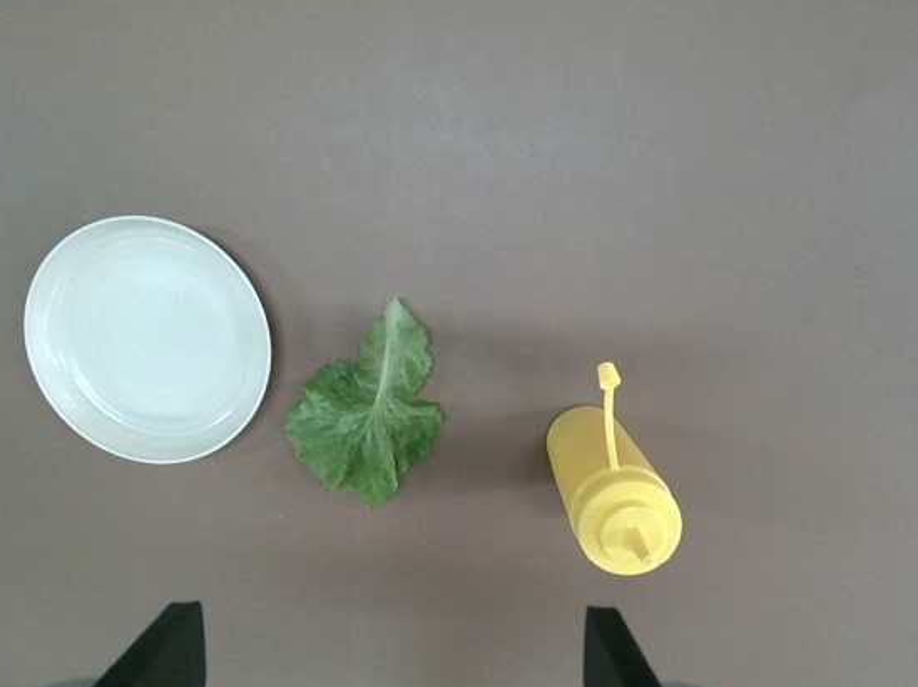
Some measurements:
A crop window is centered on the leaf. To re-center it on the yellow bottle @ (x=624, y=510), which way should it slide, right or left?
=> right
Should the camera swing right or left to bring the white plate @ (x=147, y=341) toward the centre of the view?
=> left
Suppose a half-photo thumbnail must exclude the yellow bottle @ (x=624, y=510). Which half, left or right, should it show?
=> left
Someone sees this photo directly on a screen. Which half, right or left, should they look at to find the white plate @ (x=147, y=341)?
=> left
